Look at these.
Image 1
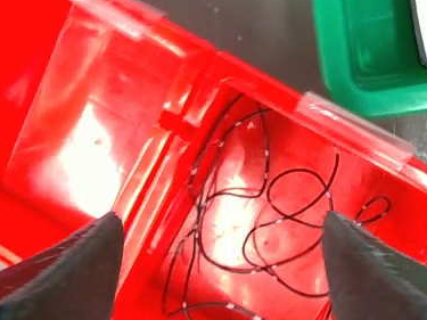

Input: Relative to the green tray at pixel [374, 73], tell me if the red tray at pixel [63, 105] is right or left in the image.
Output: left
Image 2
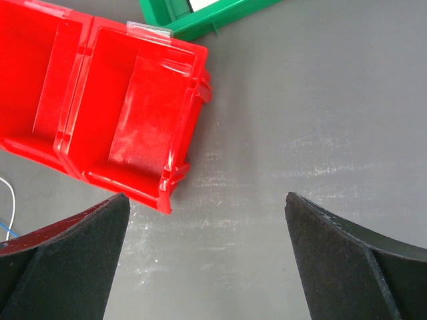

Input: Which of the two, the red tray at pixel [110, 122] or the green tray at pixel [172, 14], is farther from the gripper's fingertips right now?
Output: green tray
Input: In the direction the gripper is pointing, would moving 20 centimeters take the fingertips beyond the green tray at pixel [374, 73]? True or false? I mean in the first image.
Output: true
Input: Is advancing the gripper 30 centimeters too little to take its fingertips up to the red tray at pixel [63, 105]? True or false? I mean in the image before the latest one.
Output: false
